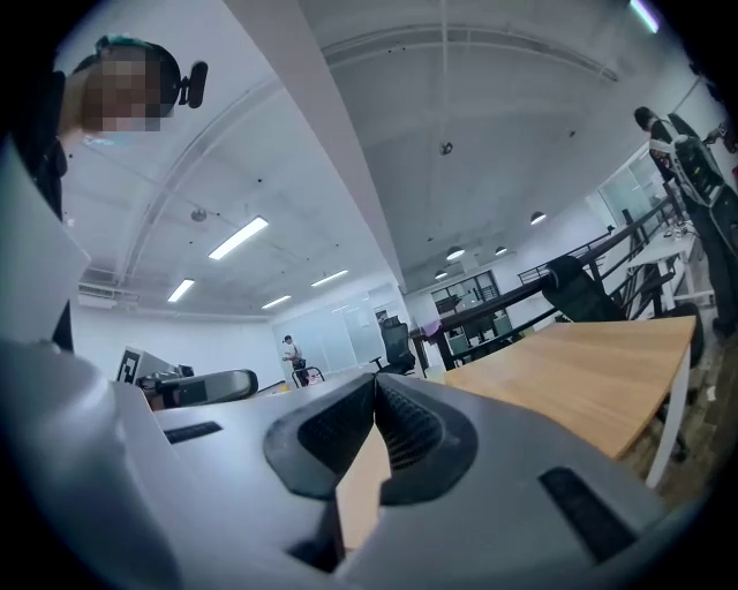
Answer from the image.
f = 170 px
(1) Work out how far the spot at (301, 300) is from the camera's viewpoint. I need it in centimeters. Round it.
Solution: 665 cm.
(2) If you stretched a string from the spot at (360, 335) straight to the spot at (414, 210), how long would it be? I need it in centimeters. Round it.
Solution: 425 cm.
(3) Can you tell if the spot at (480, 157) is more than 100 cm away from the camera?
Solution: Yes.
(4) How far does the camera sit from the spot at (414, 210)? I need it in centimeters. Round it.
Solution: 404 cm.
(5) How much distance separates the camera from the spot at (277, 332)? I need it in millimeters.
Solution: 6662 mm.
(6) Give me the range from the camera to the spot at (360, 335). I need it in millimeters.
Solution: 5837 mm.
